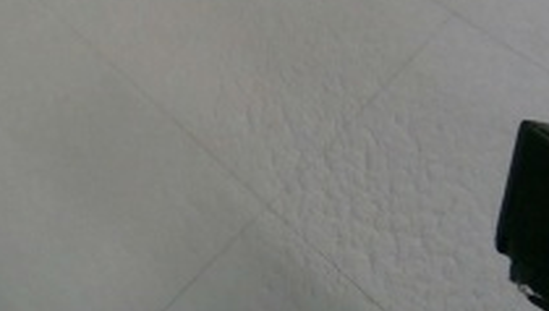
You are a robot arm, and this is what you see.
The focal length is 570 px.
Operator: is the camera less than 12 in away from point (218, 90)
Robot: Yes
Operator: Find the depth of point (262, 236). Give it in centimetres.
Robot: Somewhere near 16.8 cm.
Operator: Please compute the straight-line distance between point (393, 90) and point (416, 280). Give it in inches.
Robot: approx 2.3 in
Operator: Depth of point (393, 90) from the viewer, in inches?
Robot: 7.4 in.
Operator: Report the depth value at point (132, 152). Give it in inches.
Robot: I'd say 6.8 in.
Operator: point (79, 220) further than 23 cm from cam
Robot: No
